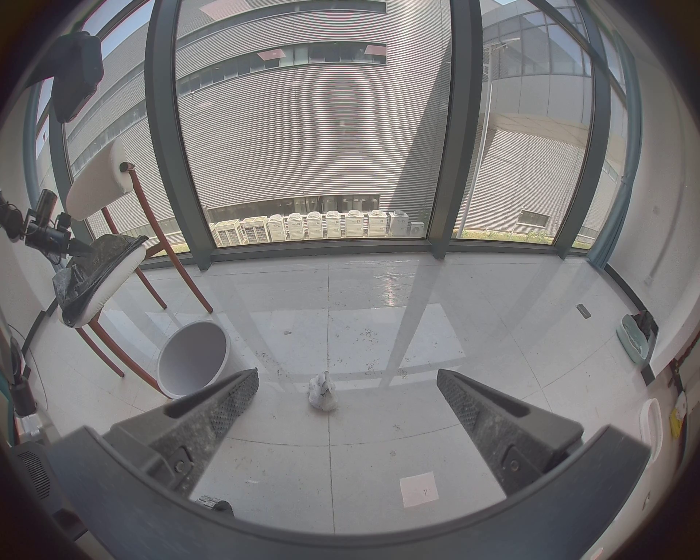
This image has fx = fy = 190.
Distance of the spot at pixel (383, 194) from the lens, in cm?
Roughly 102.0 centimeters
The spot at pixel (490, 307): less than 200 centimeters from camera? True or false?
True
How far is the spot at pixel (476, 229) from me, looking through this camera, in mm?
Roughly 1182 millimeters
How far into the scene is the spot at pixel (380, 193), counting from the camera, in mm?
Roughly 1019 millimeters
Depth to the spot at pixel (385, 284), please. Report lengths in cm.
Roughly 99.8 centimeters
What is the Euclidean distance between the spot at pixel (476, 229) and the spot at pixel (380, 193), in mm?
Roughly 769 millimeters
